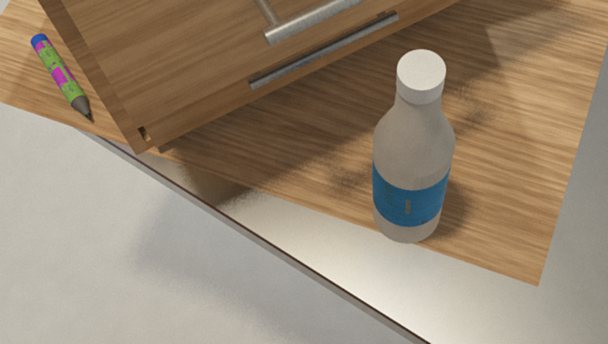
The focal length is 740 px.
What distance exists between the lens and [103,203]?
170.2cm

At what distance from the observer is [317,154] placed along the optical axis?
2.295ft

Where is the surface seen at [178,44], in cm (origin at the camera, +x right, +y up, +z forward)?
(-7.8, 8.0, 46.4)

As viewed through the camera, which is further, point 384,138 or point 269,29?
point 384,138

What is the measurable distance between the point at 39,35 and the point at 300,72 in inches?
11.02

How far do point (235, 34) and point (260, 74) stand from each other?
14.7 centimetres

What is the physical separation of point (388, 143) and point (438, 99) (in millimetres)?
61

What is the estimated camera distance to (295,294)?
1.571 metres

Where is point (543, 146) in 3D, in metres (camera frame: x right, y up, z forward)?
(0.221, 0.023, 0.684)

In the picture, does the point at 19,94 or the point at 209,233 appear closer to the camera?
the point at 19,94

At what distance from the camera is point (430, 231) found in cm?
64.9

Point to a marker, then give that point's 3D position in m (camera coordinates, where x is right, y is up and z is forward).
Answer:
(61, 74), at (-0.243, 0.098, 0.742)

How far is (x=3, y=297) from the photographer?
63.90 inches

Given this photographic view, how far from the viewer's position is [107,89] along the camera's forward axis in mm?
615

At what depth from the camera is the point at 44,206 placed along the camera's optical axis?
1712 millimetres

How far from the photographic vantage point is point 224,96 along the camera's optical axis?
0.684 meters

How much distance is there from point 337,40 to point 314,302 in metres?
1.000

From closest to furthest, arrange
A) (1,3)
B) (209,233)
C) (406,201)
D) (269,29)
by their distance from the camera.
(269,29), (406,201), (209,233), (1,3)

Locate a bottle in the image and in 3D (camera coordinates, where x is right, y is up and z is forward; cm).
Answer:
(412, 152), at (7.5, 1.4, 51.3)
